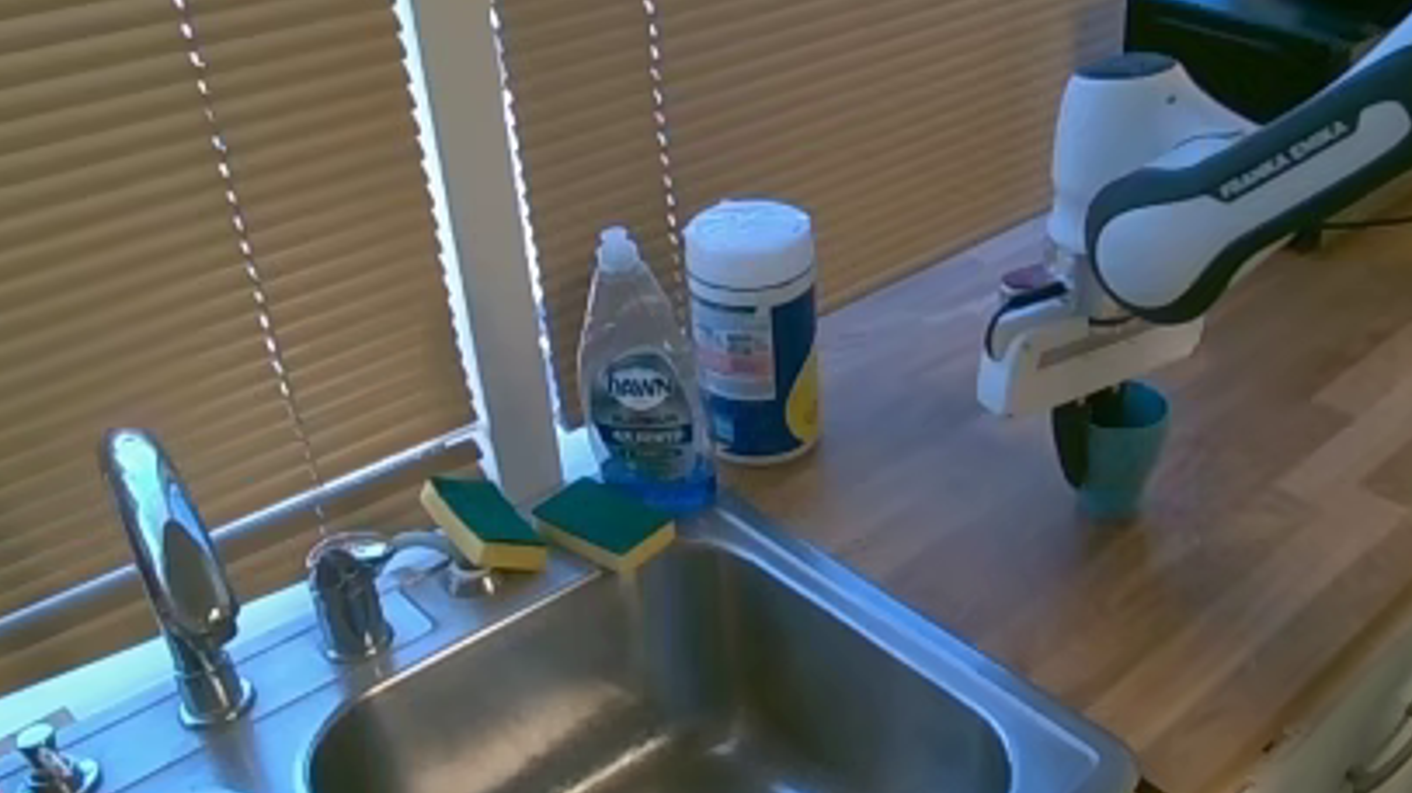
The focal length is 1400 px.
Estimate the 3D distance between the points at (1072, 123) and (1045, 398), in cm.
20.6
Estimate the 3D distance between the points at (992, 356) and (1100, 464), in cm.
16.7
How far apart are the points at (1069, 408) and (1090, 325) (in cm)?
7.7
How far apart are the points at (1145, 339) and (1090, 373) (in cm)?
5.5
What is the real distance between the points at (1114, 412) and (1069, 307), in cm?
12.6
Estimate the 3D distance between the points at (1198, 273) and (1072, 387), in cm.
22.1
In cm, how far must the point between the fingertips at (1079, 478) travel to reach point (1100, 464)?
2.2
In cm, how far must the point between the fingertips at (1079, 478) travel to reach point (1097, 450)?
3.3
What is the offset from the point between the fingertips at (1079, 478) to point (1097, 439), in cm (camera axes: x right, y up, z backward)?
1.0, 3.2, 2.4
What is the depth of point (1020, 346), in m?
0.991
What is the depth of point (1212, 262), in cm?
83.0
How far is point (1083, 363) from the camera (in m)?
1.035
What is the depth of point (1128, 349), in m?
1.056
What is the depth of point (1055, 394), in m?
1.033
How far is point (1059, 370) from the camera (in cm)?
102.4
